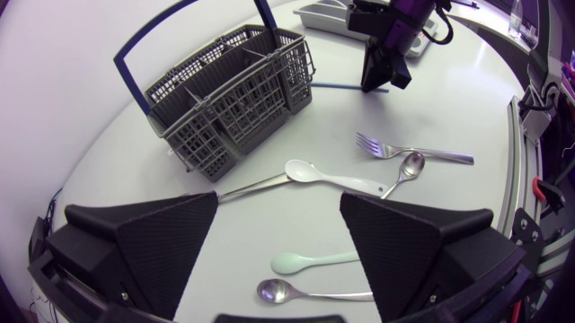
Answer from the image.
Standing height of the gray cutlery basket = 119 mm
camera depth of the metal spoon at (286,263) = 197 mm
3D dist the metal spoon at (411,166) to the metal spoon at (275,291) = 217 mm
